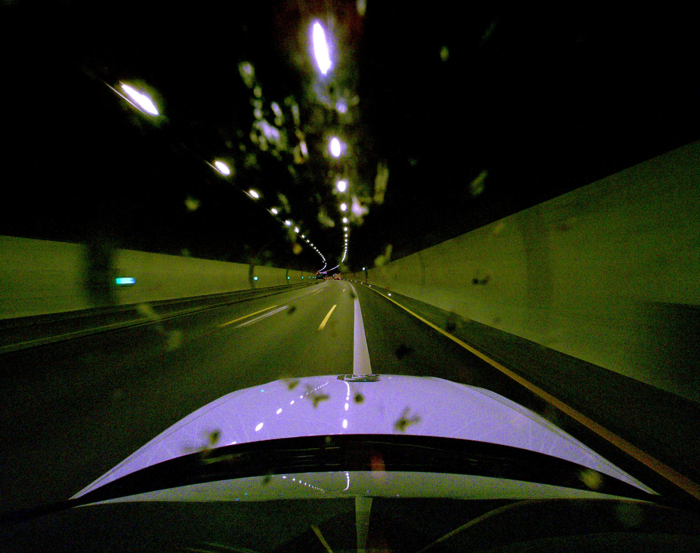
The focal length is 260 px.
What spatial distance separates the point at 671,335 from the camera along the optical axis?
11.1ft

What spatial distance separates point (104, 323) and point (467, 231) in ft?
37.8

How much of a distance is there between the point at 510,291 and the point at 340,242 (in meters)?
42.1

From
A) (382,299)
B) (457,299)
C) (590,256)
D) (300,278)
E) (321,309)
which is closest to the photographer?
(590,256)

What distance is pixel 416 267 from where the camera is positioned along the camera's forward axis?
17520 millimetres

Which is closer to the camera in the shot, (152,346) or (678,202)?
(678,202)

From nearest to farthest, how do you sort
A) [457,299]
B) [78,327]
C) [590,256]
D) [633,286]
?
[633,286]
[590,256]
[78,327]
[457,299]

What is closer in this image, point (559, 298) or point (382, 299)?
point (559, 298)

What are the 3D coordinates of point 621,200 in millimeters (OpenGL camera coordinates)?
(4005, 1106, -3939)

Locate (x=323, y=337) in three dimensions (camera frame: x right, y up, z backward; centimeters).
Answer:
(-78, -156, -656)

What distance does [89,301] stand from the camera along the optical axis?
12.3 meters

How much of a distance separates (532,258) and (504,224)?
4.05 feet

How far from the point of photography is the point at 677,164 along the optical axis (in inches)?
126

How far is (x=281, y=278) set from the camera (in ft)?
157

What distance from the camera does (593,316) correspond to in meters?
4.55

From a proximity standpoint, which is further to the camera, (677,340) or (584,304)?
(584,304)

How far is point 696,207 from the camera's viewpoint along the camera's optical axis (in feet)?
10.3

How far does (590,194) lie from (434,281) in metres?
9.53

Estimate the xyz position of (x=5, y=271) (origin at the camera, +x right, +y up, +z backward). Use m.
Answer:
(-12.64, 0.13, -9.47)

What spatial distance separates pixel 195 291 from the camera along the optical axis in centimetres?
2050

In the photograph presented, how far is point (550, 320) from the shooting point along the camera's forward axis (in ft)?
18.1

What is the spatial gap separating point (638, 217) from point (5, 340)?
11584 millimetres

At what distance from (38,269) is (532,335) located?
1729cm
